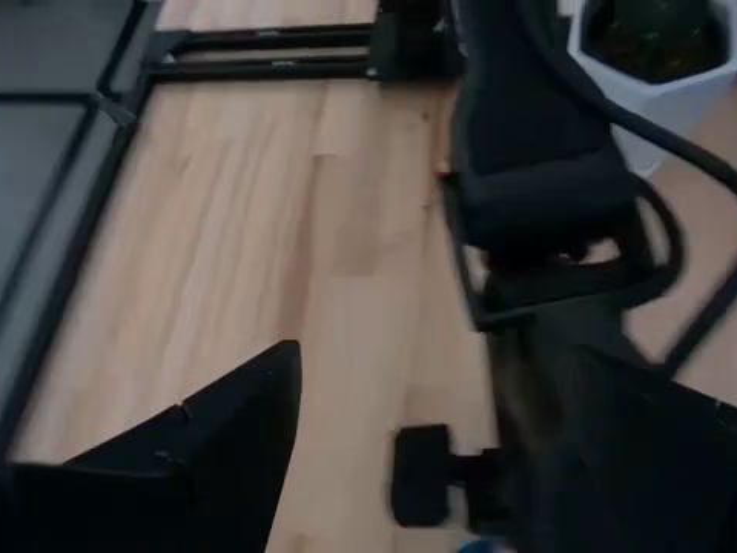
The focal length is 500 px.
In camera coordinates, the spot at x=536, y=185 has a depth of 19.5 cm.
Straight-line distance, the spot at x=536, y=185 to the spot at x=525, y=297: 4.5 cm.
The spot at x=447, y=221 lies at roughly 21.1 cm from the camera.
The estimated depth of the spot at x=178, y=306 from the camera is 54.5 cm.
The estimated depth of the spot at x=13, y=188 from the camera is 191.4 cm.
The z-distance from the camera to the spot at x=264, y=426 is 8.3 cm.
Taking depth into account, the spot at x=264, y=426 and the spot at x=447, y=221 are 14.6 cm apart.
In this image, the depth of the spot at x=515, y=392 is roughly 18.7 cm.
